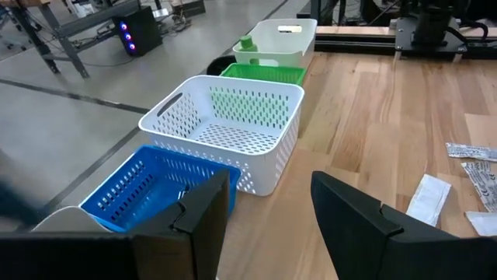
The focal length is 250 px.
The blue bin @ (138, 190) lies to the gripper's left.
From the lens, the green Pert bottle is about 48.9 cm away.
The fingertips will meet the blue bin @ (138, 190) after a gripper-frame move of 16.0 cm left, 12.0 cm down and 19.5 cm forward.
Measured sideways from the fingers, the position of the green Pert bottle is 1.2 cm left.
